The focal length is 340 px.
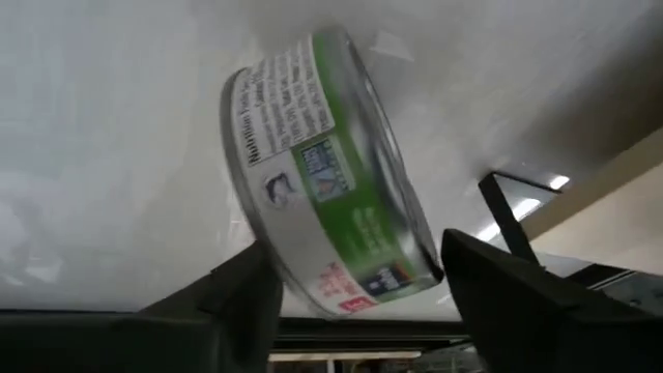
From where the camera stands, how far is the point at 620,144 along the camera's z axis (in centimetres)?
18.1

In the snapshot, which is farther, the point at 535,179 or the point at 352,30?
the point at 535,179

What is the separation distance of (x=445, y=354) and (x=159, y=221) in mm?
433

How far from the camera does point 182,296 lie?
65 millimetres

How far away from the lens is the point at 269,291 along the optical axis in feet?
0.30

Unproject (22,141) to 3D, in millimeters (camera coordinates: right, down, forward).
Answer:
(-131, -20, 137)

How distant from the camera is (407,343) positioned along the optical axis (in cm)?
42.7

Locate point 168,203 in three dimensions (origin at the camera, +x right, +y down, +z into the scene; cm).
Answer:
(-9.1, 0.8, 17.9)

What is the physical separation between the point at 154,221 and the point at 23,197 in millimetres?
59

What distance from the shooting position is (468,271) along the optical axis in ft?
0.30

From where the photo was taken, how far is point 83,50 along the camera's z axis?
0.11m

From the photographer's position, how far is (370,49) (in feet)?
0.40

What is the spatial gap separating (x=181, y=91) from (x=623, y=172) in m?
0.18

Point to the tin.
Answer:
(322, 177)

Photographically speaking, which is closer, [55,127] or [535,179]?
[55,127]

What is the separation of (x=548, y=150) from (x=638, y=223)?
0.168 ft

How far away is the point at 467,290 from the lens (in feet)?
0.30

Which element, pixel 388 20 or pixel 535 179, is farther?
pixel 535 179
